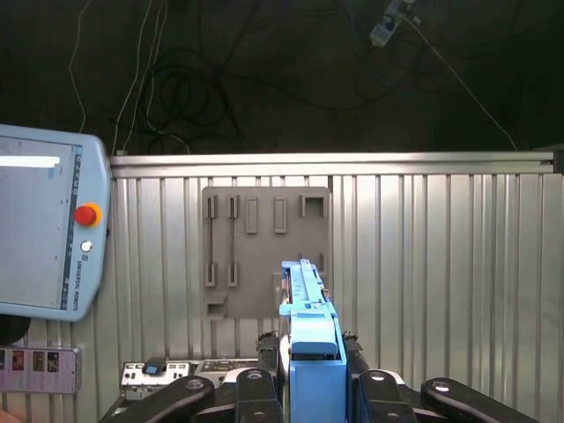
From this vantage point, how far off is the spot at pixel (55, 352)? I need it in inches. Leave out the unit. 22.4
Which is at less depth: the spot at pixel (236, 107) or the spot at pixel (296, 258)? spot at pixel (296, 258)
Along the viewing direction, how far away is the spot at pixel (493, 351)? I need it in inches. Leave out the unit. 23.5
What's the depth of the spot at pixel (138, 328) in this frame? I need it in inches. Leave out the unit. 23.0
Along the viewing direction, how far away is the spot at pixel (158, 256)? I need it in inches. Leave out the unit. 22.8
